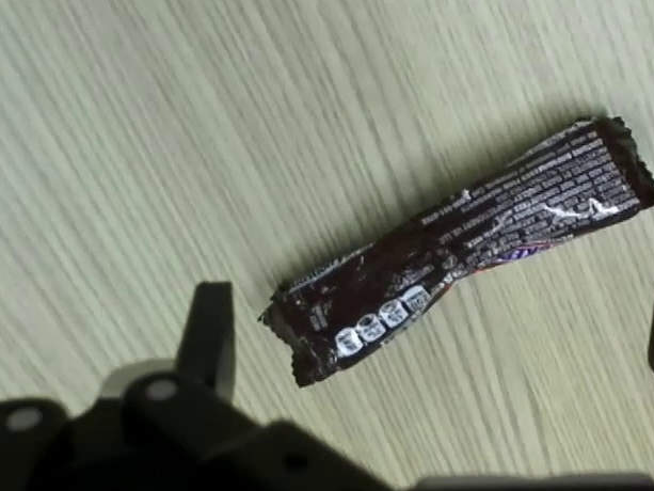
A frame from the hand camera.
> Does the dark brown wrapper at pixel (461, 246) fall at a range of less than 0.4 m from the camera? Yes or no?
Yes
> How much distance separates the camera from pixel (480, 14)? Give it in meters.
0.23 m
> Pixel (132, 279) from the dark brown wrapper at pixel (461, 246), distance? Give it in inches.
4 in
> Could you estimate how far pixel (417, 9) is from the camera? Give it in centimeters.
23 cm
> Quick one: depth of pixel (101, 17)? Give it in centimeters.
23 cm
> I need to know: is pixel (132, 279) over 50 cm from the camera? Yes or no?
No
